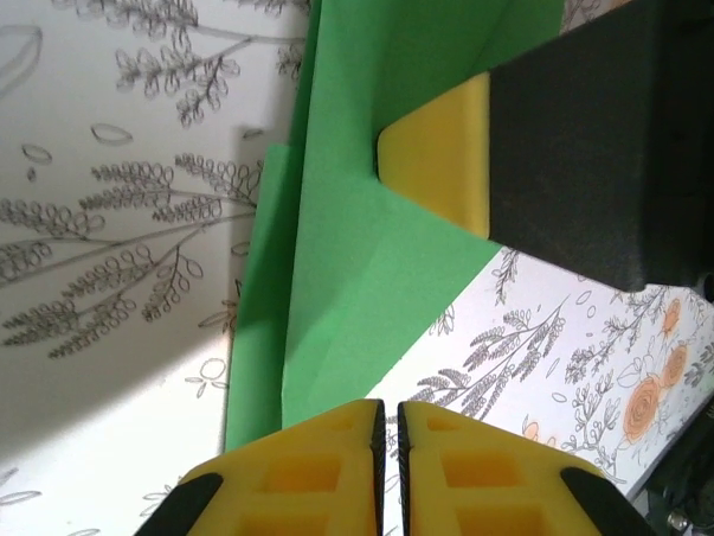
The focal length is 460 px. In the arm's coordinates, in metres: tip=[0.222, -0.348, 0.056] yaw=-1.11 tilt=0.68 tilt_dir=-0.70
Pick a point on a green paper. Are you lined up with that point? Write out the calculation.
Green paper: at (404, 31)
Going straight down, the gripper lands at: (301, 356)
Gap right in the image ≈ 0.035 m
Gap up in the image ≈ 0.086 m
Image right, in the arm's axes = (cos(yaw), sin(yaw)) = (cos(-1.11), sin(-1.11)) = (0.445, -0.896)
Image up, in the arm's axes = (-sin(yaw), cos(yaw)) = (0.896, 0.445)
Move = gap right × image right + gap up × image up = 0.035 × (0.445, -0.896) + 0.086 × (0.896, 0.445) = (0.093, 0.007) m
Target = tip + move = (0.222, -0.348) + (0.093, 0.007) = (0.315, -0.341) m
Length of the move = √(0.093² + 0.007²) = 0.093 m
Lined up (within 0.02 m)? 0.093 ≥ 0.02, so no
